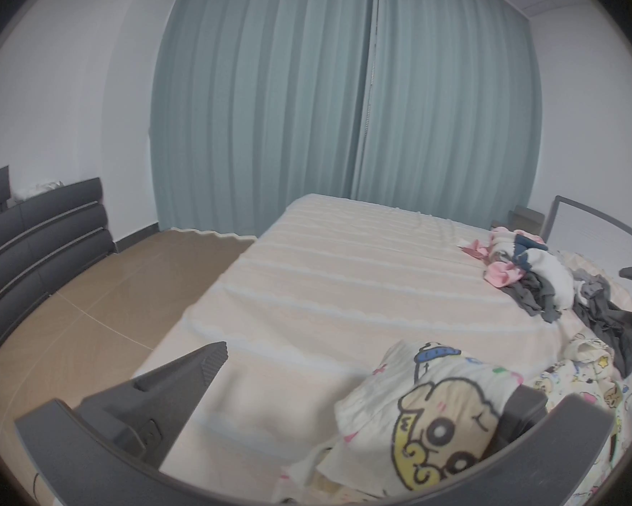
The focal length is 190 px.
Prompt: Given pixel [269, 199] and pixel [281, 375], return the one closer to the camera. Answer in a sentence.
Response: In the depth comparison of pixel [269, 199] and pixel [281, 375], the closer one is pixel [281, 375].

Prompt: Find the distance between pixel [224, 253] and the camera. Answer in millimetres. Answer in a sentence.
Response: Looking through the camera, pixel [224, 253] is about 1193 millimetres away.

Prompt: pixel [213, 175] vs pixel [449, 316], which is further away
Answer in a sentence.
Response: Between pixel [213, 175] and pixel [449, 316], the more distant from the lens is pixel [213, 175].

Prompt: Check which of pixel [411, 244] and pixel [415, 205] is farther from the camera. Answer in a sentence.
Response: Between pixel [411, 244] and pixel [415, 205], the greater distance from the camera belongs to pixel [415, 205].

